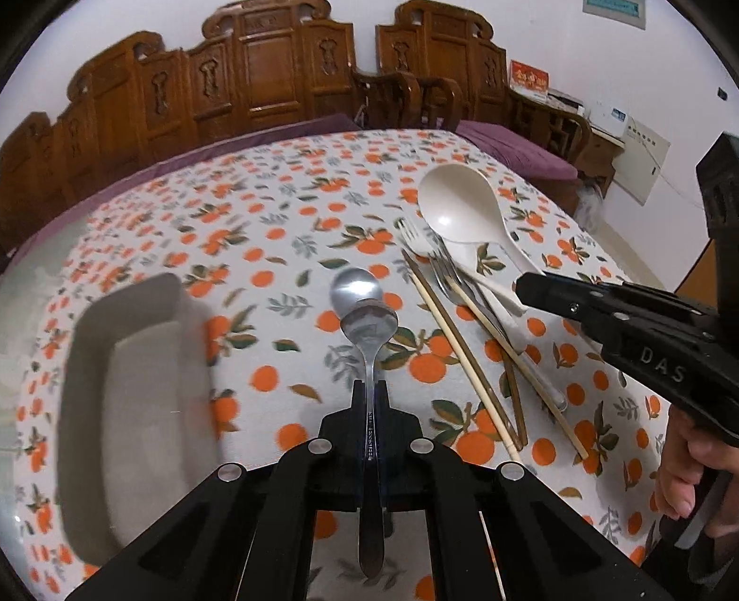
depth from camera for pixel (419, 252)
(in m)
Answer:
0.282 meters
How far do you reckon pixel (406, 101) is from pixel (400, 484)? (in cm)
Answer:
77.3 centimeters
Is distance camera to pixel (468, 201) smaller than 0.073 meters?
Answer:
no
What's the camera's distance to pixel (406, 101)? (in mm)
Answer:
601 millimeters
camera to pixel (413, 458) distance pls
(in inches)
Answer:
2.9 inches
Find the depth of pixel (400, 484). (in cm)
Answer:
6.6 centimeters
